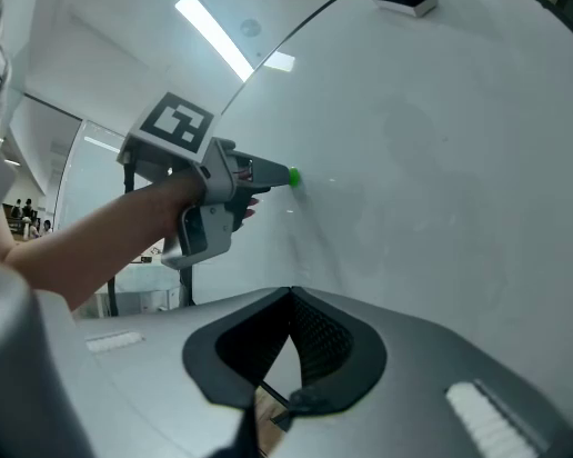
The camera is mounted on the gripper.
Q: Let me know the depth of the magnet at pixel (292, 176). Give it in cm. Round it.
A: Approximately 25 cm.
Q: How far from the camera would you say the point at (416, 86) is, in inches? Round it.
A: That's 5 in.
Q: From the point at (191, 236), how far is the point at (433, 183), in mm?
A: 228 mm
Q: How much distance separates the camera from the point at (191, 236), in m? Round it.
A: I'd estimate 0.14 m.
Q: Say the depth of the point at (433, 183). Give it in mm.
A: Close to 120 mm.
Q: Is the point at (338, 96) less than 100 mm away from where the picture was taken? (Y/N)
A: N.
